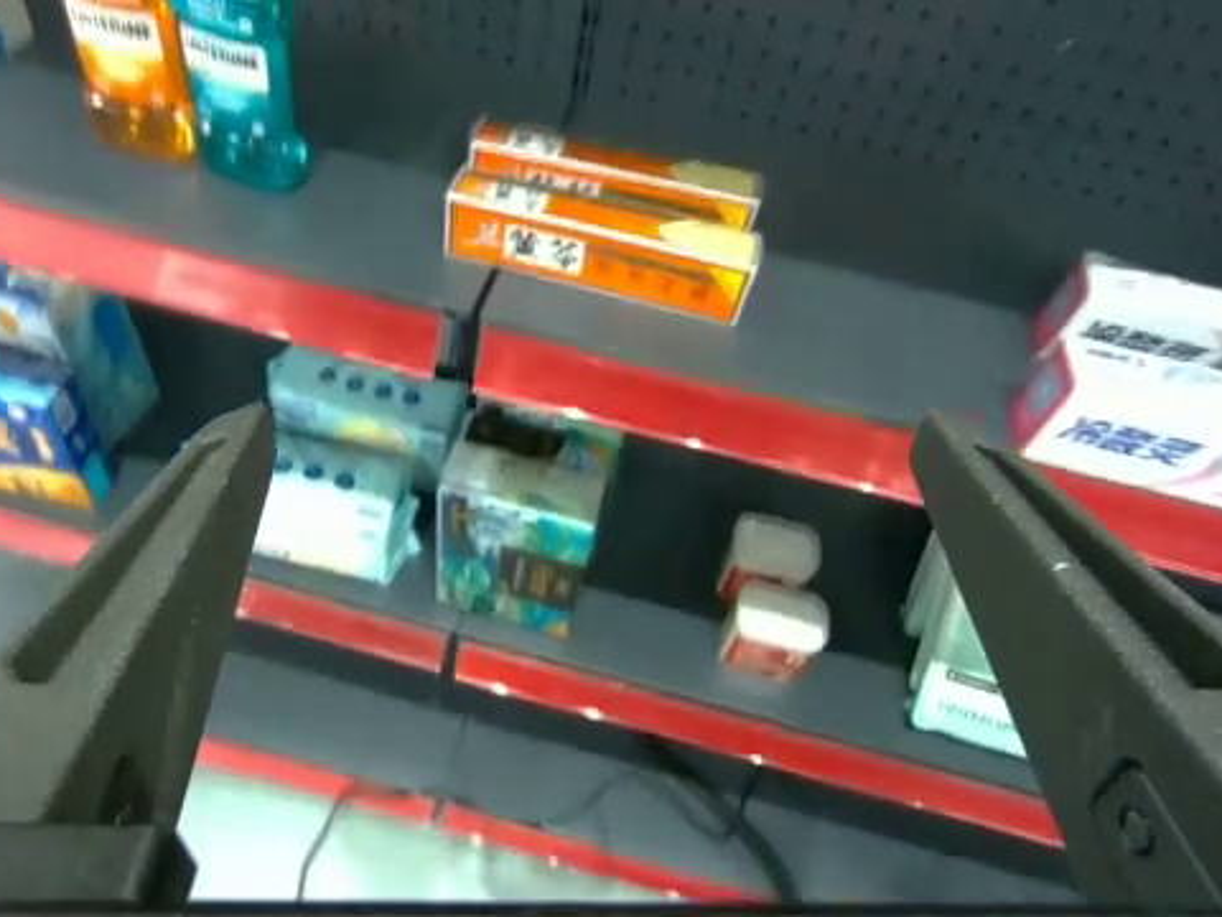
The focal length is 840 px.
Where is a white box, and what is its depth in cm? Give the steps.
Location: (1174, 429)
Edges: (1176, 494), (1207, 368)
Apparent span = √((1207 − 1176)² + (494 − 368)²) = 130 px
Real span ≈ 6.9 cm
Depth = focal length × real span / apparent span = 840 × 6.9 / 130 = 44.6 cm
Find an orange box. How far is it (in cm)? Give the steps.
Location: (518, 151)
Edges: (472, 142), (758, 202)
Apparent span = √((758 − 472)² + (202 − 142)²) = 292 px
Real span ≈ 18.4 cm
Depth = focal length × real span / apparent span = 840 × 18.4 / 292 = 52.9 cm
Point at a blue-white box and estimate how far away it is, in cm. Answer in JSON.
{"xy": [8, 306], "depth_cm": 73.5}
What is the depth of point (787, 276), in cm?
55.3
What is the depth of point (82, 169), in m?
0.52
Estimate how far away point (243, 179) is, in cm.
53.9
